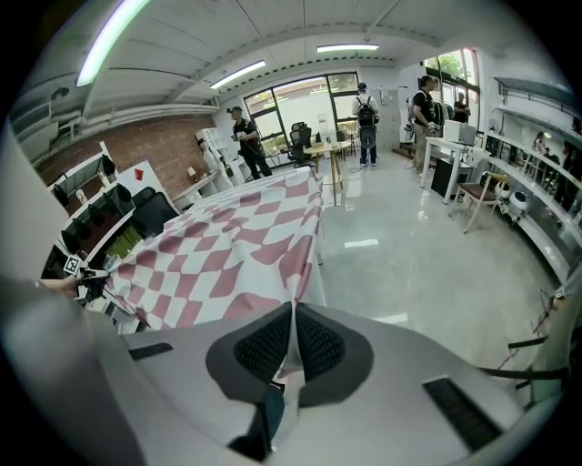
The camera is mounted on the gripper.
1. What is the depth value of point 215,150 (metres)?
2.859 m
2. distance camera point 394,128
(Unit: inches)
123.5 in
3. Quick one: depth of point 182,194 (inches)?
93.0 in
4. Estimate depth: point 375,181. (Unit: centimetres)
225.6 cm
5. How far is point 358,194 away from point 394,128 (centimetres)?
366.2 cm
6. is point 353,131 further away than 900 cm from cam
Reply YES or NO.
NO
